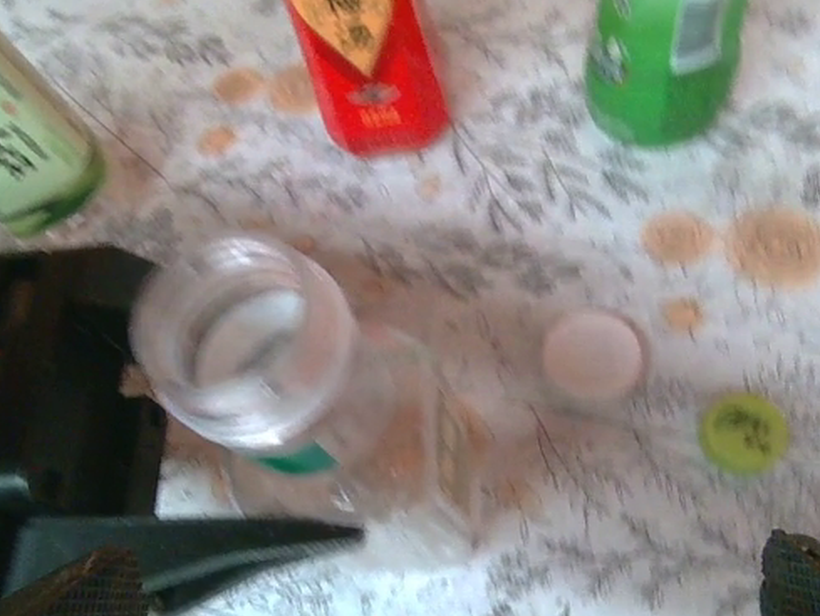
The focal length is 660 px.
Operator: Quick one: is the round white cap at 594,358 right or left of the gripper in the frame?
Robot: Right
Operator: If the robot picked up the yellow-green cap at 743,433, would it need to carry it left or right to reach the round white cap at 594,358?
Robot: Left
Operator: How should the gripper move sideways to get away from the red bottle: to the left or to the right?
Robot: Right
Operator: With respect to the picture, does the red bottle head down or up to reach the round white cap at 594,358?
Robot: Down
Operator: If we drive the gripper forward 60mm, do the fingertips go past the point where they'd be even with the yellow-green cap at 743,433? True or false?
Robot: False
